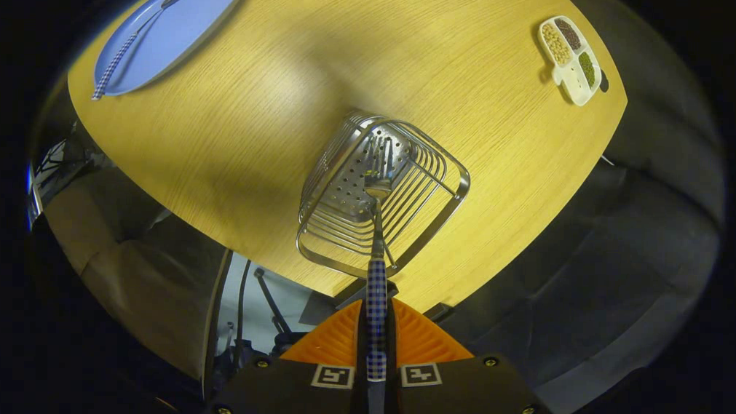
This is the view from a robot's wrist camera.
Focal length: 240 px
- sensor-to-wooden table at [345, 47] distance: 16 cm
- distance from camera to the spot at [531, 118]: 22 cm
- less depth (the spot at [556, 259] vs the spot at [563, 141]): the spot at [563, 141]
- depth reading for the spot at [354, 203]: 23 cm
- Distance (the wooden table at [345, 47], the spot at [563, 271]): 64 cm
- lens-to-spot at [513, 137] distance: 23 cm
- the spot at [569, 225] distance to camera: 42 cm
